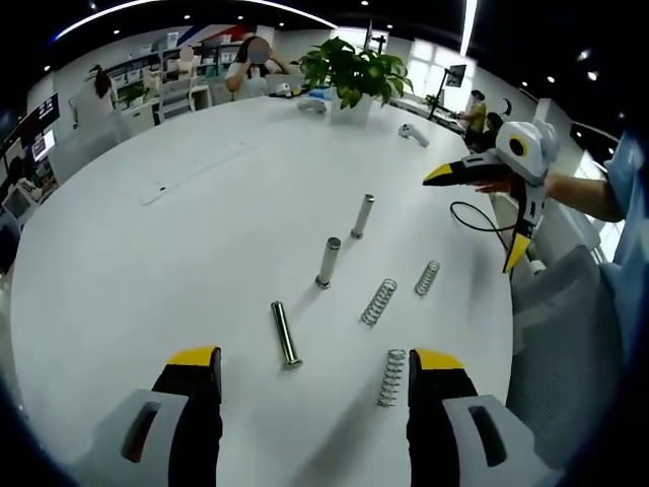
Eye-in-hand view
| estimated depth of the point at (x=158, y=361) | 0.130 m |
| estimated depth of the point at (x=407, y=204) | 0.333 m |
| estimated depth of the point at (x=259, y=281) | 0.202 m |
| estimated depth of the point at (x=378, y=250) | 0.252 m |
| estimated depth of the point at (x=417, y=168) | 0.456 m |
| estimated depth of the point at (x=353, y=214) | 0.291 m |
